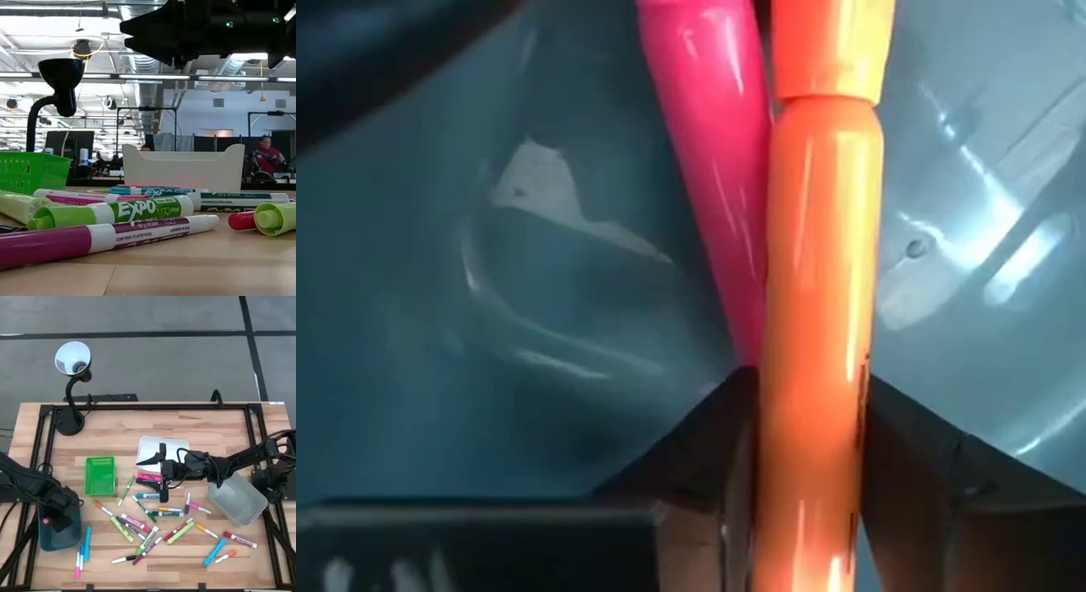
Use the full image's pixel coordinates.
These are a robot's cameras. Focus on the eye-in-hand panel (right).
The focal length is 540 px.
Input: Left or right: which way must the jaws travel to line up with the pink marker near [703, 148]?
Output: left
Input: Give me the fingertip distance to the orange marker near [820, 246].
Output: 0.039 m
